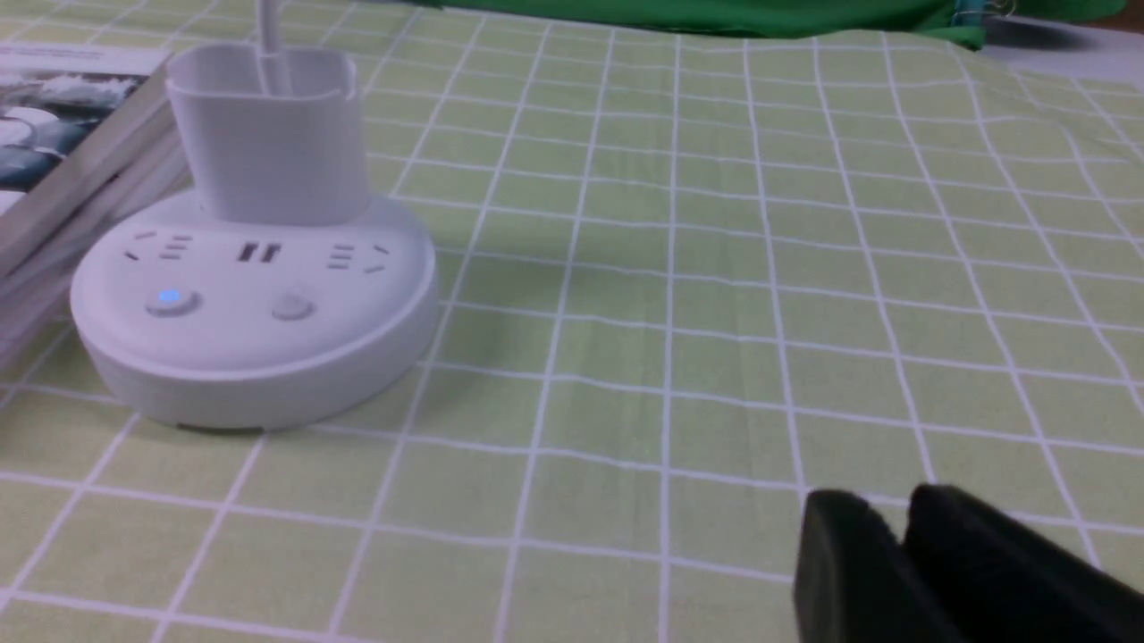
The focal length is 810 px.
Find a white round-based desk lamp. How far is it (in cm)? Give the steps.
Location: (256, 296)
Edges: (165, 82), (315, 421)
Size in pixels = √((315 - 165)² + (421 - 82)²) = 371 px
Actual size ≈ 13.8 cm
Depth = focal length · actual size / size in pixels = 810 · 13.8 / 371 = 30.1 cm
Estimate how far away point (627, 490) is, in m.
0.283
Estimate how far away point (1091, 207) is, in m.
0.446
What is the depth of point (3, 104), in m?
0.377
